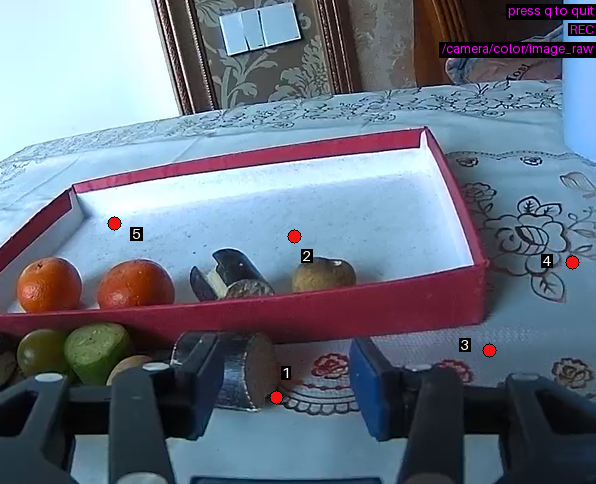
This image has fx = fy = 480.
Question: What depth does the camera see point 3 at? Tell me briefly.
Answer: Around 20.1 cm.

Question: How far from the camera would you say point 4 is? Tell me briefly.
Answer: Maybe 23.9 cm.

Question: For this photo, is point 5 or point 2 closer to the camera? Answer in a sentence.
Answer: The nearer one is point 2.

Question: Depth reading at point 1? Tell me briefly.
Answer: Roughly 20.3 cm from the viewpoint.

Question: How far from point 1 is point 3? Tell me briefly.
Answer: Looks like 9.5 cm.

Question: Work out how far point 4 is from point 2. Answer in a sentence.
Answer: I get 17.5 cm.

